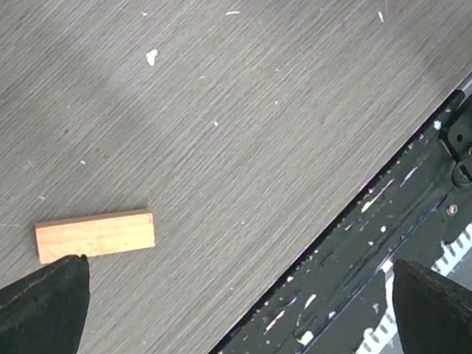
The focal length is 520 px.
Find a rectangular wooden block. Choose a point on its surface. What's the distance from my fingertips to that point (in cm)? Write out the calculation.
Where the fingertips would meet: at (239, 265), depth: about 14.9 cm
Rectangular wooden block: at (101, 235), depth: about 33.9 cm
Ahead = object depth - fingertip depth = 33.9 - 14.9 = 19.0 cm
Right of the fingertips: about -9.3 cm
Down from the fingertips: about 0.3 cm
Straight-line distance = sqrt(ahead^2 + right^2 + down^2) = sqrt(19.0^2 + (-9.3)^2 + 0.3^2) = 21.2 cm
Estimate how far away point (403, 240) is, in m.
0.455
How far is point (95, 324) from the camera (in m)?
0.364
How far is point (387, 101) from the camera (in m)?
0.421
